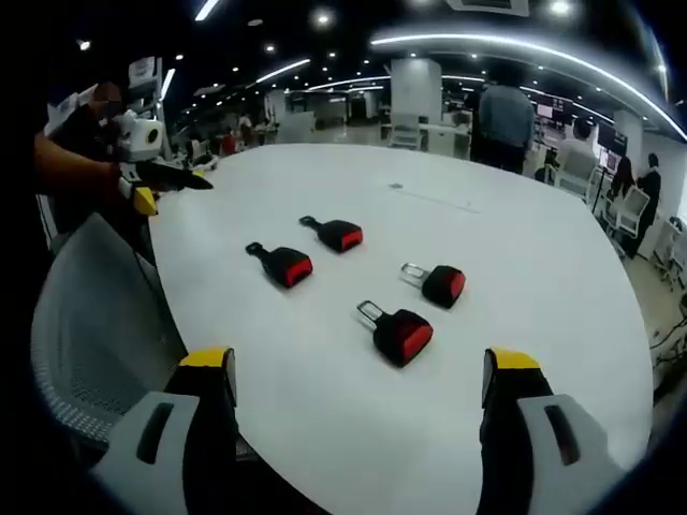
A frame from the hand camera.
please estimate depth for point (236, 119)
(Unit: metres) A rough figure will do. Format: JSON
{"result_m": 4.84}
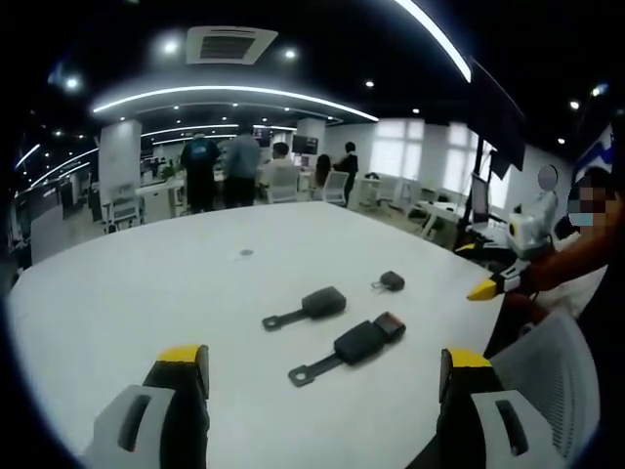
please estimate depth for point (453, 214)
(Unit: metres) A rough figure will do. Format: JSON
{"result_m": 1.90}
